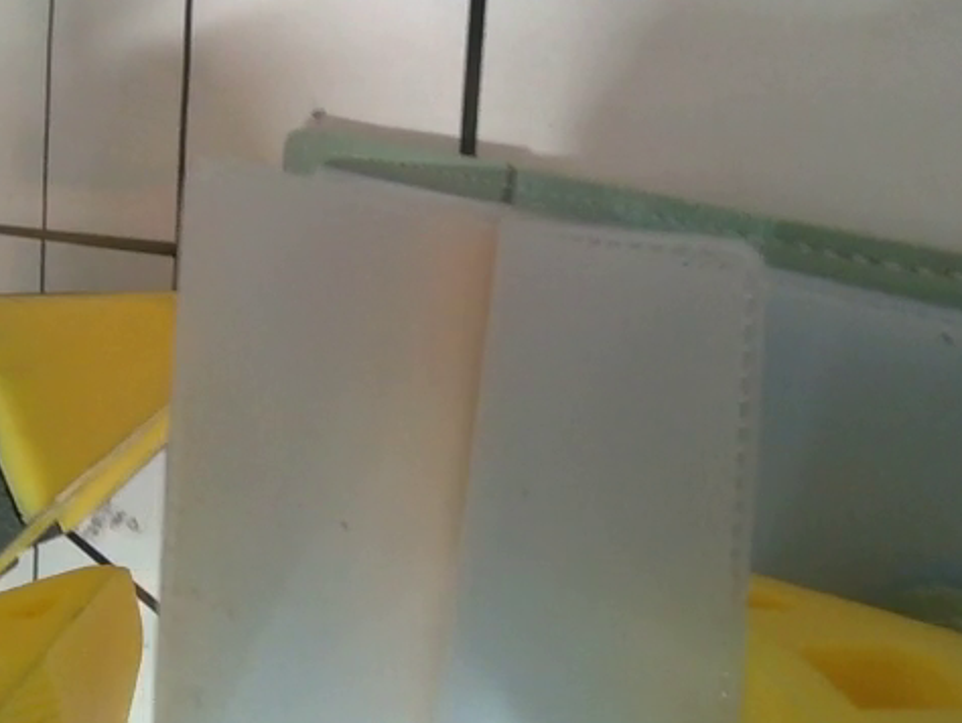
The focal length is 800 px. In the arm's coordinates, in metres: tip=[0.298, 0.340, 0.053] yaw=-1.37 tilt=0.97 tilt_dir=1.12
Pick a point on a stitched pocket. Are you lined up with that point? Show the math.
Stitched pocket: pixel (636, 482)
Where the gripper would land if it went straight down: (589, 546)
Offset right in the picture ~ 0.031 m
Offset up in the picture ~ 0.016 m
Picture right, in the arm's axes = (cos(yaw), sin(yaw)) = (cos(-1.37), sin(-1.37)) = (0.199, -0.980)
Picture up, in the arm's axes = (-sin(yaw), cos(yaw)) = (0.980, 0.199)
Move = offset right * picture right + offset up * picture up = 0.031 * (0.199, -0.980) + 0.016 * (0.980, 0.199) = (0.022, -0.027) m
Goal = tip + move = (0.298, 0.340) + (0.022, -0.027) = (0.320, 0.313) m
Distance to move = sqrt(0.022**2 + (-0.027)**2) = 0.035 m
Lined up (within 0.02 m)? 0.035 >= 0.02, so no
